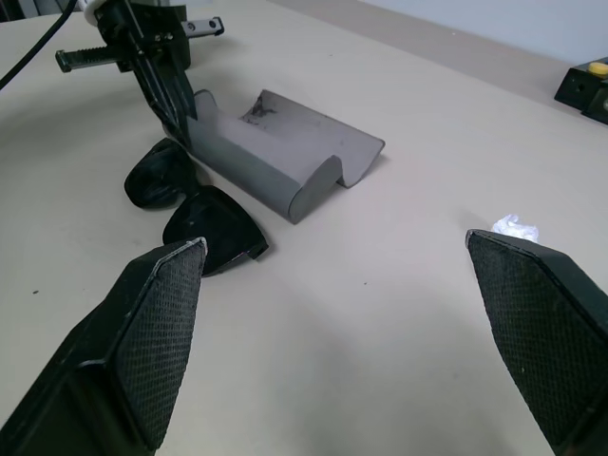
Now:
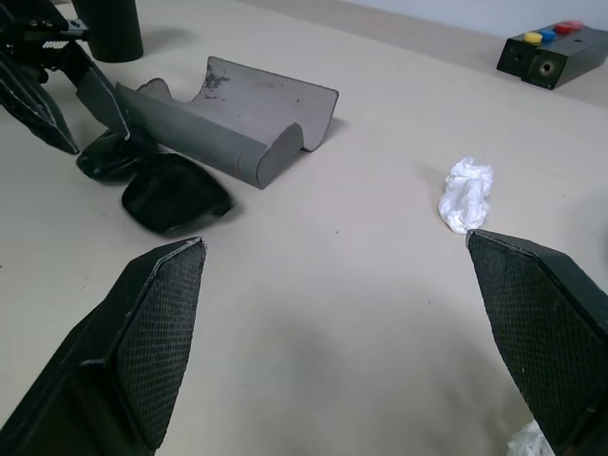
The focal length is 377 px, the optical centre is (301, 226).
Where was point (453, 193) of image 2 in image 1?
hidden
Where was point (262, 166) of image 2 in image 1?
[296, 201]
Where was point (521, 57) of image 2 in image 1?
[583, 88]
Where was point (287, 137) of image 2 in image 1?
[325, 170]
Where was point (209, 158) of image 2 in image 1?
[245, 187]
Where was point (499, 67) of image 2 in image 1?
[557, 97]
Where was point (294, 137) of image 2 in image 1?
[332, 169]
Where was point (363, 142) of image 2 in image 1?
[402, 178]
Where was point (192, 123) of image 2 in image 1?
[231, 151]
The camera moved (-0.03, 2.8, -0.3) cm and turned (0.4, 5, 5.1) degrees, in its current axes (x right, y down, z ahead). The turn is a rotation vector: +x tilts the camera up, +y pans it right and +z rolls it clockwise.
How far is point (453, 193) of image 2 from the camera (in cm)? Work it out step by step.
In image 1: hidden, so can't triangulate
Depth by eye ≈ 25.6 cm
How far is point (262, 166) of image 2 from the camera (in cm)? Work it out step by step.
In image 1: (296, 201)
Lens distortion: small
With the camera's turn undone = (296, 201) rotated by (-0.4, -5, -5.1) degrees = (261, 206)
Parallax in y = 206 − 166 = 40 px
Pixels from centre = 206 − 226 = -20 px
Depth = (focal length × move down − pixels from centre × move ahead) / parallax = (377 × 2.8 − (-20) × (-0.3)) / 40 = (1055.6 − 6) / 40 = 1049.6 / 40 = 26.2 cm
